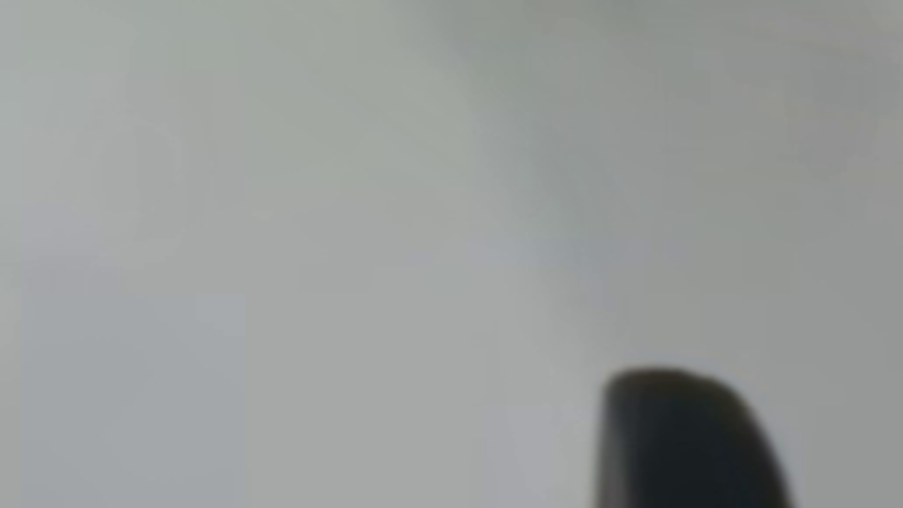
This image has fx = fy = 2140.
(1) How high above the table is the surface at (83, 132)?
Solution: 0 cm.
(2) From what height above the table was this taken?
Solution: 35 cm.
